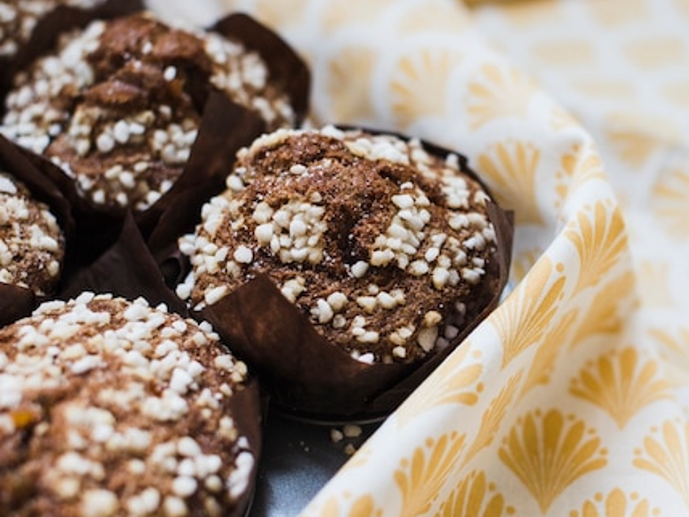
**Question:** Is the separation between the spot at (119, 358) and the camera under 0.8m?
A: No
B: Yes
**Answer:** B

**Question:** what is distance of the chocolate muffin at pixel (351, 239) to the camera
A: 0.390m
B: 0.652m
C: 0.234m
D: 0.140m
**Answer:** A

**Question:** What depth does the camera see the brown paper muffin liner at pixel (306, 351) at?
A: 0.249m
B: 0.863m
C: 0.377m
D: 0.570m
**Answer:** C

**Question:** How far apart, point to point, are the chocolate muffin at pixel (351, 239) and the brown paper muffin liner at pixel (306, 351)?
A: 0.032m
B: 0.064m
**Answer:** A

**Question:** Would you say the spot at (39, 458) lies more than 0.7m from where the camera is?
A: No
B: Yes
**Answer:** A

